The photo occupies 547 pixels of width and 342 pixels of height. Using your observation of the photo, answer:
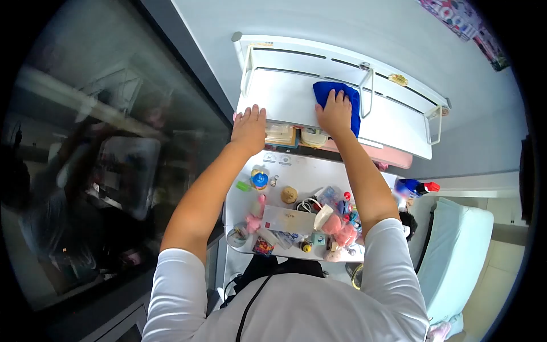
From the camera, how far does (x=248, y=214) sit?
26.49 inches

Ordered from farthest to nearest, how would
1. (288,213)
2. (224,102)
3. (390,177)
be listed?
(224,102)
(390,177)
(288,213)

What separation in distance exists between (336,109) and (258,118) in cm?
22.9

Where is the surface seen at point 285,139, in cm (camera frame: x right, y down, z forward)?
(7.3, -14.9, 64.9)

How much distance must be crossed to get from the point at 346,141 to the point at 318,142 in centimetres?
29.6

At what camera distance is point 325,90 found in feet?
1.590

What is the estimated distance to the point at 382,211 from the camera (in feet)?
0.972

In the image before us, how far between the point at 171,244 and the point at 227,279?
1357mm

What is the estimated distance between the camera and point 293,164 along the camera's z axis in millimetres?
733

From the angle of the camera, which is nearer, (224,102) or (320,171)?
(320,171)

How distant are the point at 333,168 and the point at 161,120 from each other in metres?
1.036

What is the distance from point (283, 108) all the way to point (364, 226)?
1.361 feet

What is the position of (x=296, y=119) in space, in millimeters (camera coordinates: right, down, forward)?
(96, -190, 527)

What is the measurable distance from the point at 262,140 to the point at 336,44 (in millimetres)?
381

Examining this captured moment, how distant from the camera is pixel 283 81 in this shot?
1.726 ft

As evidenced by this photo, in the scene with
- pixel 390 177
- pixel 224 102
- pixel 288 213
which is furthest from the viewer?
pixel 224 102

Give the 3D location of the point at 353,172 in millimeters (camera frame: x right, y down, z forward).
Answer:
(199, -15, 367)

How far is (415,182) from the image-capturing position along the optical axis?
566 millimetres

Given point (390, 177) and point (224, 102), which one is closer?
point (390, 177)

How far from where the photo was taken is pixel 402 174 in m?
0.747

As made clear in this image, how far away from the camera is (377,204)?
1.000 feet

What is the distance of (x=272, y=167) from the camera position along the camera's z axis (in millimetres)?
734
